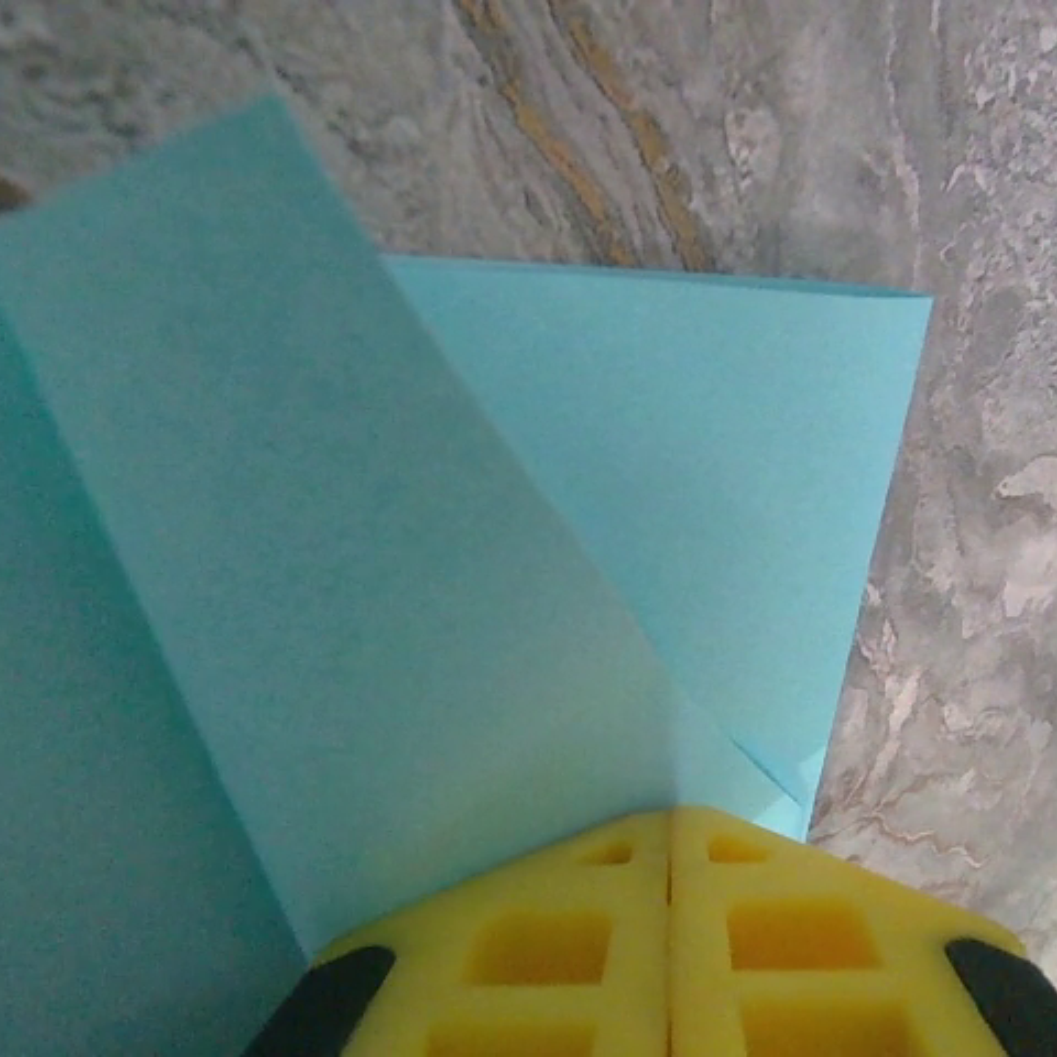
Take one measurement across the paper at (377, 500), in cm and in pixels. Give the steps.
Physical size ≈ 4.7 cm
Endpoints: (279, 905), (436, 263)
Size in pixels = √((436 - 279)² + (905 - 263)²) = 661 px
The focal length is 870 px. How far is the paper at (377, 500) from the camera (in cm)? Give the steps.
Distance = focal length × physical size / size in pixels = 870 × 4.7 / 661 = 6.2 cm
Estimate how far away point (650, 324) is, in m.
0.067
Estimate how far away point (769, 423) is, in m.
0.079
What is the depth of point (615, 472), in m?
0.070
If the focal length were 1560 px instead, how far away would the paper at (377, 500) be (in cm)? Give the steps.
Distance = focal length × physical size / size in pixels = 1560 × 4.7 / 661 = 11.1 cm
